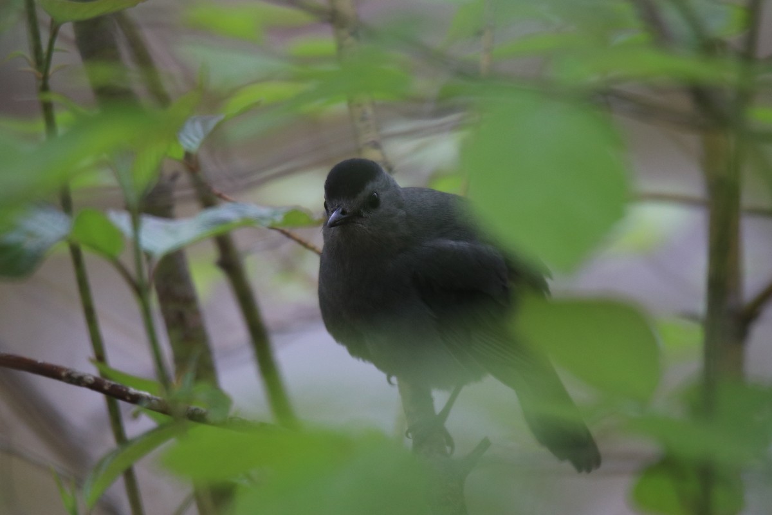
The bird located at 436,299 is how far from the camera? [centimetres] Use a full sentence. Along the camera's viewing axis, the bird located at 436,299 is 51.9 centimetres out.
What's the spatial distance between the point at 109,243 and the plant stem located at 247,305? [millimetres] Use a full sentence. The real-world distance between the point at 109,243 and the plant stem located at 247,305 is approximately 180 millimetres.
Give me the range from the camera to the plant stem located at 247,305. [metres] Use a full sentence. The distance between the lens and the plant stem located at 247,305 is 0.518 metres.
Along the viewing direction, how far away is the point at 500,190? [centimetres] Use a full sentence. Seen from the camera, the point at 500,190 lies at a depth of 25.2 centimetres.
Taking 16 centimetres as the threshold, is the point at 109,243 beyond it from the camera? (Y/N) Y.
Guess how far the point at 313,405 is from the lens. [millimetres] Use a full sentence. The camera is separated from the point at 313,405 by 286 millimetres.
